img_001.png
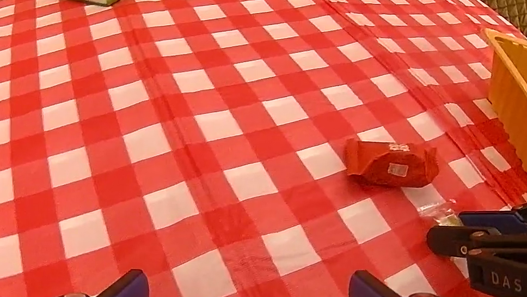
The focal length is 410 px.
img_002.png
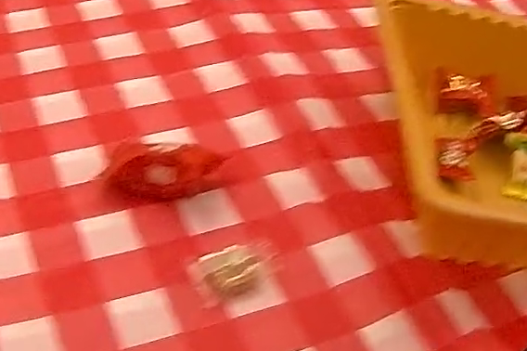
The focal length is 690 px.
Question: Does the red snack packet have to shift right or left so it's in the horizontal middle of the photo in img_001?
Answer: left

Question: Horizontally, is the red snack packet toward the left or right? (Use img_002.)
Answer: left

